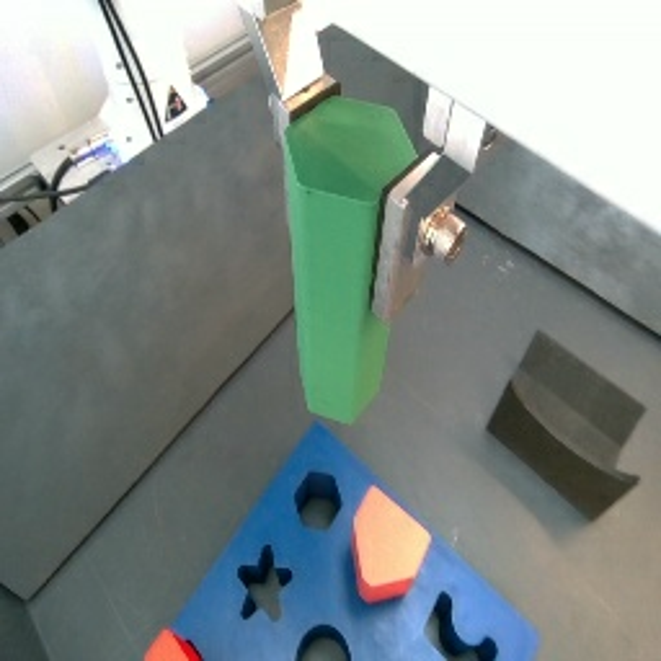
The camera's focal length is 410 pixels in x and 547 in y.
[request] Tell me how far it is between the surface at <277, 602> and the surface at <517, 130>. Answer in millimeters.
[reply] 374 millimeters.
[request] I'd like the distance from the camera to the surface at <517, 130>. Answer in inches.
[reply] 2.8 inches.
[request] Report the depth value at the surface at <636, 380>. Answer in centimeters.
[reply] 47.7 centimeters.
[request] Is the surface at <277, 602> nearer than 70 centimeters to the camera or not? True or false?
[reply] True.
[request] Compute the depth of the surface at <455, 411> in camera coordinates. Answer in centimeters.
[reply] 46.1 centimeters.
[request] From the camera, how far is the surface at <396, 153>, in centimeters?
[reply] 12.7 centimeters.
